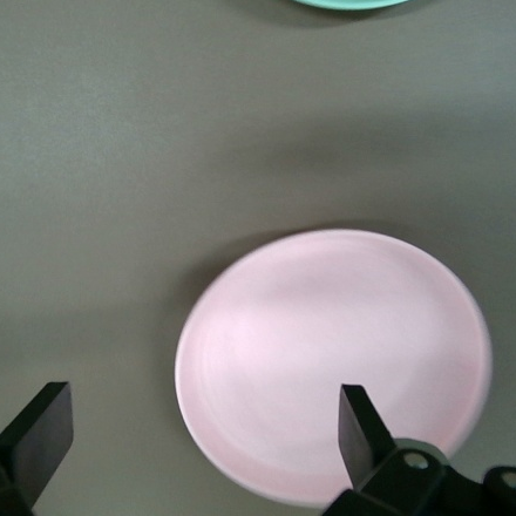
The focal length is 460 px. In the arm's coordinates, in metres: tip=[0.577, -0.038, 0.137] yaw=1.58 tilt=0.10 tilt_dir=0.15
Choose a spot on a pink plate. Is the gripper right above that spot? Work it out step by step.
Pink plate: pixel (321, 310)
Going straight down, the gripper lands at: (214, 298)
Gap right in the picture ~ 0.072 m
Gap up in the picture ~ -0.013 m
Picture right, in the arm's axes = (cos(yaw), sin(yaw)) = (cos(1.58), sin(1.58)) = (-0.009, 1.000)
Picture up, in the arm's axes = (-sin(yaw), cos(yaw)) = (-1.000, -0.009)
Move = gap right * picture right + gap up * picture up = 0.072 * (-0.009, 1.000) + (-0.013) * (-1.000, -0.009) = (0.012, 0.072) m
New position = tip + move = (0.577, -0.038) + (0.012, 0.072) = (0.589, 0.034) m
Length of the move = sqrt(0.012**2 + 0.072**2) = 0.073 m
Lined up (within 0.02 m)? 0.073 >= 0.02, so no
